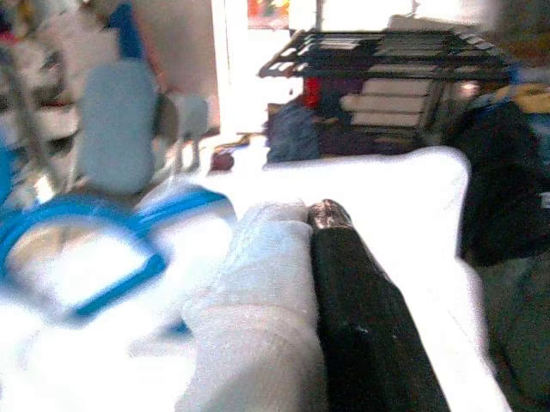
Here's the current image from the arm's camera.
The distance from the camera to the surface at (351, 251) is 69 millimetres.
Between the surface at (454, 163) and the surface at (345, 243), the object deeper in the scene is the surface at (454, 163).
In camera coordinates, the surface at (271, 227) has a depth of 77 millimetres.
